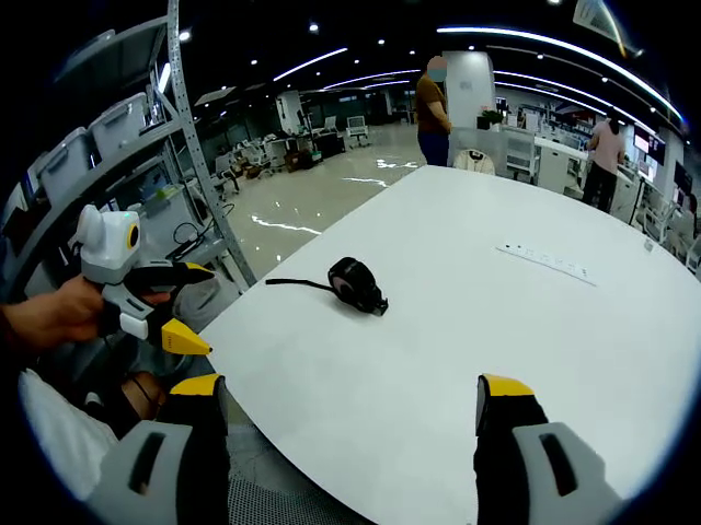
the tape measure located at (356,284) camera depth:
0.37 m
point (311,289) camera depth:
0.47 m
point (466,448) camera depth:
0.20 m
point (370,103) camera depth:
5.32 m
